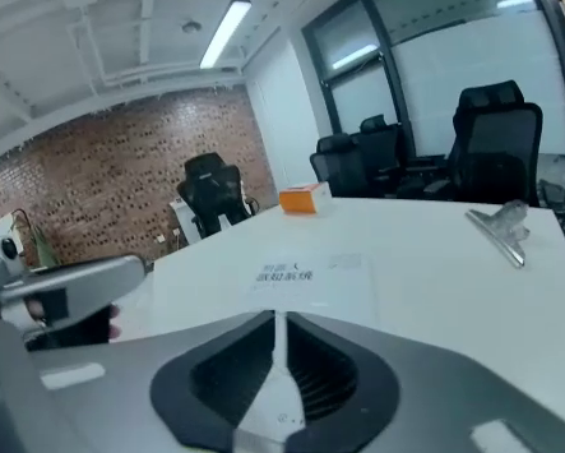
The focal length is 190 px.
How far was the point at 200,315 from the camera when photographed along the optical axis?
25.3 cm

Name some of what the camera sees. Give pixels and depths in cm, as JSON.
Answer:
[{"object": "book", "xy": [301, 277], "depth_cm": 28.1}]

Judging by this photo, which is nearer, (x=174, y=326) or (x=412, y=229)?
(x=174, y=326)

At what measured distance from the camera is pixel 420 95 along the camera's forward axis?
139.2cm

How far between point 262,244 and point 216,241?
0.186 m

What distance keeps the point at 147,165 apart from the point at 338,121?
8.708 ft

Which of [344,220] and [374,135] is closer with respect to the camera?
[344,220]

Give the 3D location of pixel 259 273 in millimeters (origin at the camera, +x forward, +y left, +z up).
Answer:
(324, 39, -81)

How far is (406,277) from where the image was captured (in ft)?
0.704

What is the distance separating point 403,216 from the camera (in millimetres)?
366

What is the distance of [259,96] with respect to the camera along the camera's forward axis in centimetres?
270.9

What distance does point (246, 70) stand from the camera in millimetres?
2627

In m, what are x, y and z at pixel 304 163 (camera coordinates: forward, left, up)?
(2.653, -0.312, 0.895)

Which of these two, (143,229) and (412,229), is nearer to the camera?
(412,229)

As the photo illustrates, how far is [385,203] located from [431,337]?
0.380m

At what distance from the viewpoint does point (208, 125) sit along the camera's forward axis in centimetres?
264.7

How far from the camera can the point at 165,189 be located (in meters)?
2.459

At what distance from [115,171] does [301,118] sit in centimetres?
260.8
